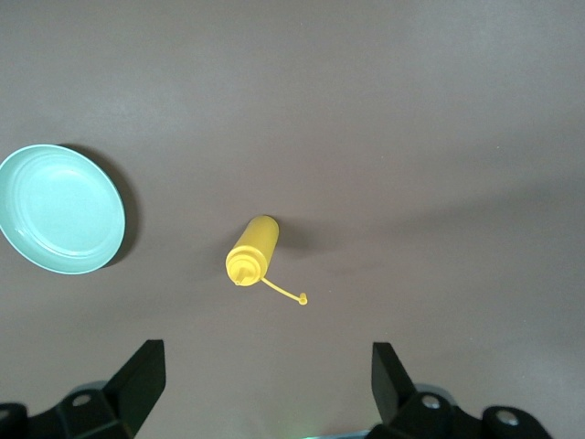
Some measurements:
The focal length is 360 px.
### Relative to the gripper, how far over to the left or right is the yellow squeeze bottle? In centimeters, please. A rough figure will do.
4 cm to the left

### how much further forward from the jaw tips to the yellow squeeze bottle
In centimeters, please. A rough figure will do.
24 cm

